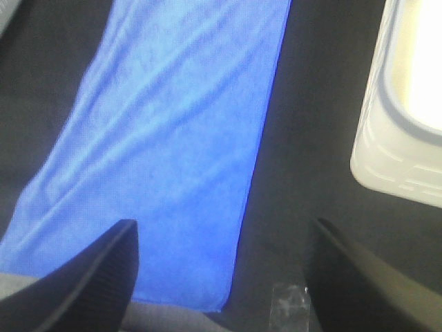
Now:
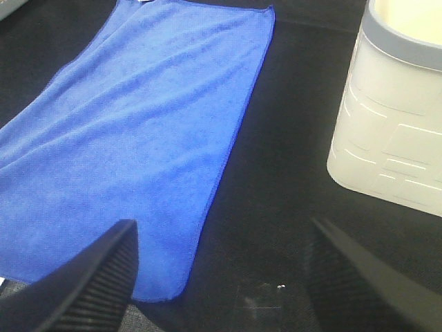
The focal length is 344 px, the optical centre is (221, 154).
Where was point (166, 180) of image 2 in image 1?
[202, 193]
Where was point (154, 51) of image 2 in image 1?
[169, 36]
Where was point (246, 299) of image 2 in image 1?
[280, 300]
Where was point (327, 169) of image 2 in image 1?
[350, 168]
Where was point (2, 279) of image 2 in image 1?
hidden
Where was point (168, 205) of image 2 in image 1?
[207, 219]
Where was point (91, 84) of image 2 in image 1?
[117, 90]
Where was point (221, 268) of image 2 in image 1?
[257, 273]
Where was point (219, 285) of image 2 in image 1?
[257, 289]
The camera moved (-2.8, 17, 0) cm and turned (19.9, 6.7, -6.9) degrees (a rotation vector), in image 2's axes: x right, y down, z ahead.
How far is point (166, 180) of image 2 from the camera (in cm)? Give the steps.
Match in image 1: (202, 193)
Lens distortion: small
Corrected for the turn = (202, 193) rotated by (-19.9, -6.7, 6.9) degrees = (144, 320)
Shift in y = 320 - 180 = 140 px
Pixels from centre = 320 - 154 = 166 px
Depth = (focal length × move down - pixels from centre × move ahead) / shift = (344 × 17 - 166 × 0) / 140 = (5848 - 0) / 140 = 5848 / 140 = 41.8 cm
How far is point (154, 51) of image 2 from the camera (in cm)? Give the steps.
Match in image 1: (169, 36)
Lens distortion: small
Corrected for the turn = (169, 36) rotated by (-19.9, -6.7, 6.9) degrees = (138, 151)
Shift in y = 151 - 51 = 100 px
Pixels from centre = 151 - 154 = -3 px
Depth = (focal length × move down - pixels from centre × move ahead) / shift = (344 × 17 - (-3) × 0) / 100 = (5848 - 0) / 100 = 5848 / 100 = 58.5 cm
